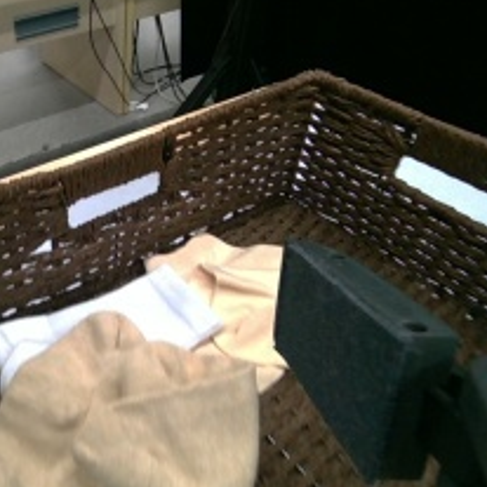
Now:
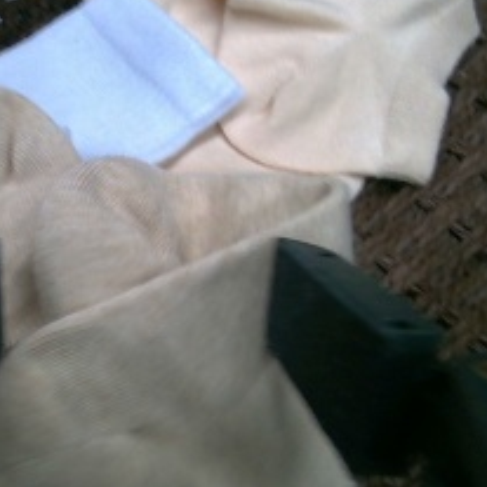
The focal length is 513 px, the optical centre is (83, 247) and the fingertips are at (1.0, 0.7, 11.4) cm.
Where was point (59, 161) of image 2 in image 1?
[138, 344]
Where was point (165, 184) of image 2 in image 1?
[180, 355]
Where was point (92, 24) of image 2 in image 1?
[152, 284]
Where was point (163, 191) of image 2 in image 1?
[179, 357]
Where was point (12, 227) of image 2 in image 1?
[116, 367]
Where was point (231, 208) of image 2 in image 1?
[211, 370]
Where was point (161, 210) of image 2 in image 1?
[176, 365]
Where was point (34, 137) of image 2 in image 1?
[128, 333]
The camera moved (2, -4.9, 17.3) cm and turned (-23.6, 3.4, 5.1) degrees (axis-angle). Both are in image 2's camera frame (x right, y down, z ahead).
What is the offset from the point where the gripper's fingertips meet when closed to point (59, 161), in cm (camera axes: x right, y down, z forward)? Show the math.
Same point in image 1: (138, 344)
Lens distortion: small
With the camera's turn undone = (138, 344) rotated by (23.6, -3.4, -5.1) degrees = (106, 126)
Disparity in x = 106 - 59 = 47 px
Pixels from centre = 106 - 83 = 23 px
Depth = (focal length · move right - pixels from centre · move ahead) / disparity = (513 · 2 - 23 · 17.3) / 47 = (1026 - 397.9) / 47 = 628.1 / 47 = 13.4 cm
Right of the camera = (x - centre x) · depth / focal length = (59 - 83) · 13.4 / 513 = -0.6 cm
Down from the camera = (y - centre y) · depth / focal length = (161 - 247) · 13.4 / 513 = -2.2 cm
Offset = (right, down, depth) - fingertips = (-0.6, -2.2, 13.4) - (1.0, 0.7, 11.4) = (-1.6, -2.9, 2.0) cm
Would closing now pinch that exact spot? no
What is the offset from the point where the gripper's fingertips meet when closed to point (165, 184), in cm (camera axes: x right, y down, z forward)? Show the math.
Same point in image 1: (180, 355)
Lens distortion: small
With the camera's turn undone = (180, 355) rotated by (23.6, -3.4, -5.1) degrees = (148, 133)
Disparity in y = 133 - 184 = -51 px
Pixels from centre = 133 - 247 = -114 px
Depth = (focal length · move down - pixels from centre · move ahead) / disparity = (513 · (-4.9) - (-114) · 17.3) / (-51) = (-2513.7 - (-1972.2)) / (-51) = -541.5 / (-51) = 10.6 cm
Right of the camera = (x - centre x) · depth / focal length = (165 - 83) · 10.6 / 513 = 1.7 cm
Down from the camera = (y - centre y) · depth / focal length = (184 - 247) · 10.6 / 513 = -1.3 cm
Offset = (right, down, depth) - fingertips = (1.7, -1.3, 10.6) - (1.0, 0.7, 11.4) = (0.7, -2.0, -0.8) cm
Would closing now pinch that exact spot? no
